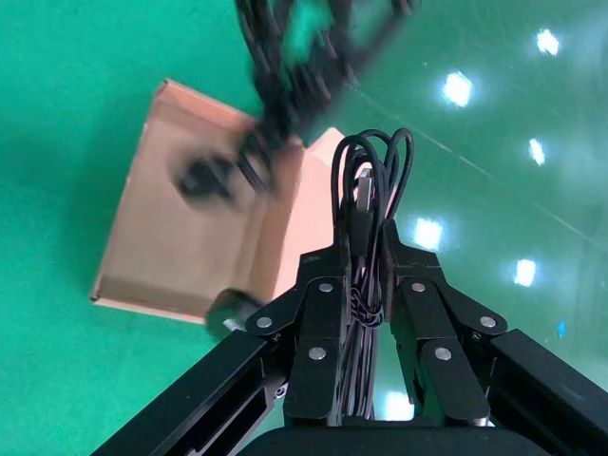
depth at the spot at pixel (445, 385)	3 in.
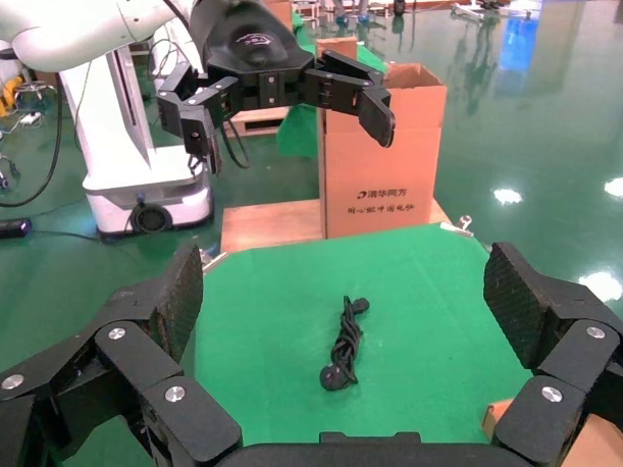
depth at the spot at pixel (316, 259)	35 in.
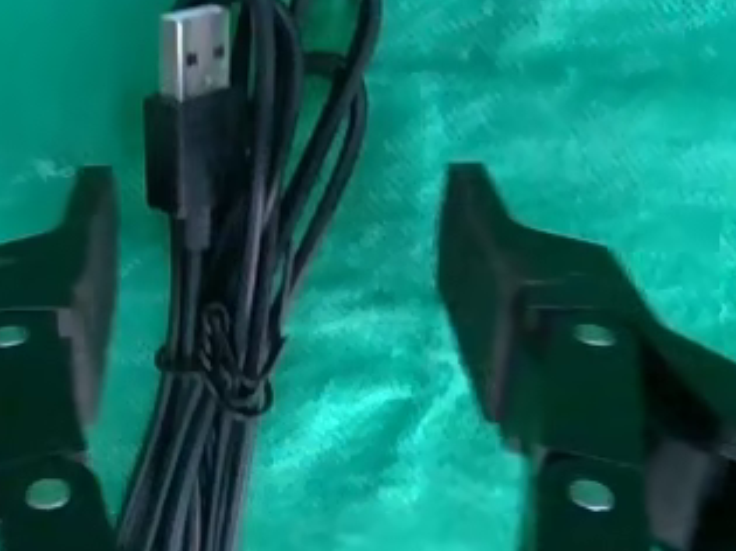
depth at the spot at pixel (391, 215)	6 in.
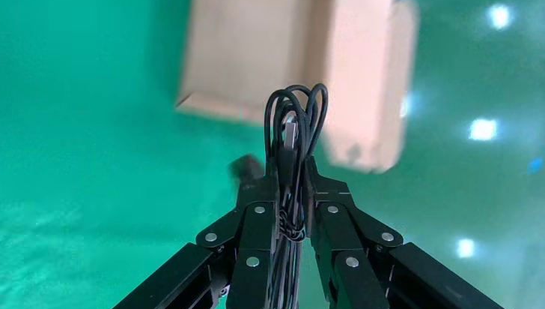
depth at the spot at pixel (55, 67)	12 in.
